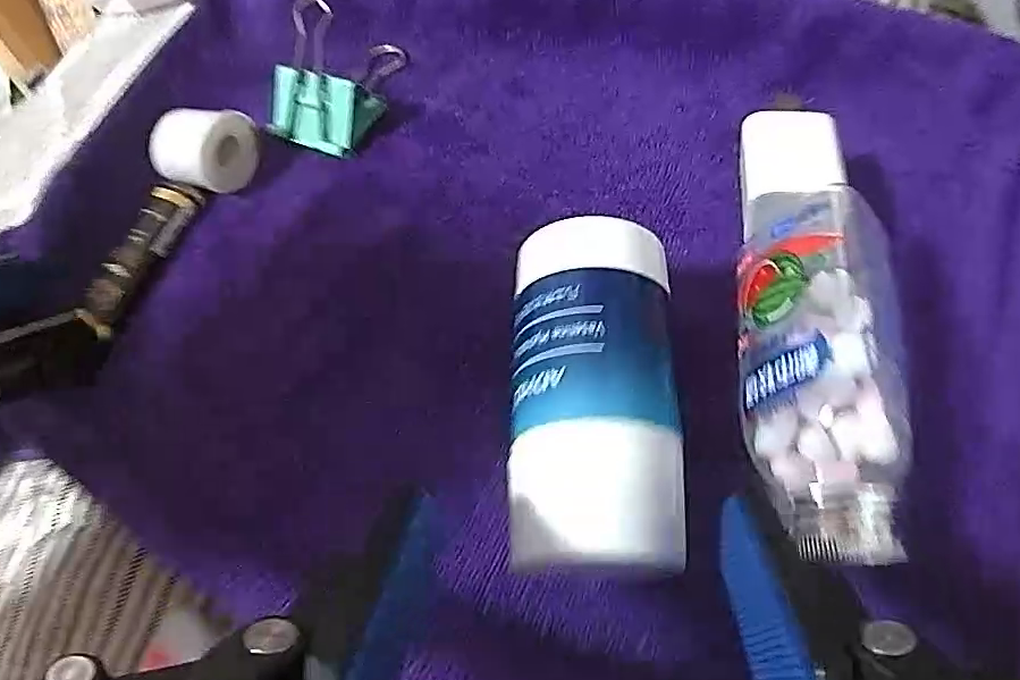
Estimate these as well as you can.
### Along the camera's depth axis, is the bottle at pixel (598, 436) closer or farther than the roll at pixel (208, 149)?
closer

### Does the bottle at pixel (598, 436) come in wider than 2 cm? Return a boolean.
true

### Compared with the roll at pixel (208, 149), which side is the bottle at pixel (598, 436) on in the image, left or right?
right

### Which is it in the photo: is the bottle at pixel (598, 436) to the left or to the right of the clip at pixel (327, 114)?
right

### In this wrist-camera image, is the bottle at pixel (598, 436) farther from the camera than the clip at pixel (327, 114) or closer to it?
closer

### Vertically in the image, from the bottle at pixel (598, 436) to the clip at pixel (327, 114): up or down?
up

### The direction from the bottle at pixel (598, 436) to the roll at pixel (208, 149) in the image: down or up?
up

